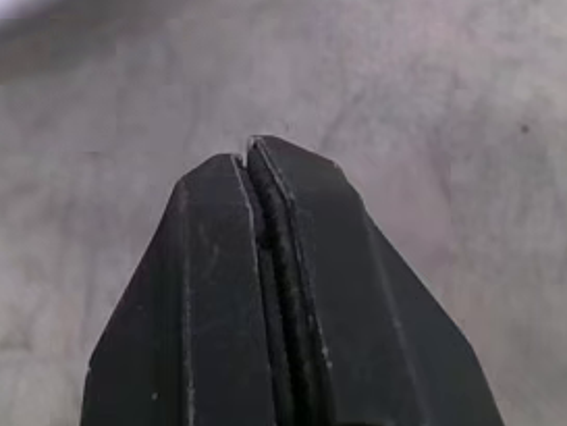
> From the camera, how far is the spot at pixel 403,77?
Around 5.7 in.
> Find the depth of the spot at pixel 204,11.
Depth: 5.9 in.
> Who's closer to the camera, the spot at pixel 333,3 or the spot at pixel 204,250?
Pretty sure it's the spot at pixel 204,250.
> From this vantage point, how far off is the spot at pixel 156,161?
5.3 in.
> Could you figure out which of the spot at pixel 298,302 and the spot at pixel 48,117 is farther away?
The spot at pixel 48,117 is more distant.
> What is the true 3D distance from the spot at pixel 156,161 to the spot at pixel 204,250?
Estimated: 2.5 in.
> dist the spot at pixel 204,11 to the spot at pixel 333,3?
Somewhere around 0.9 in.
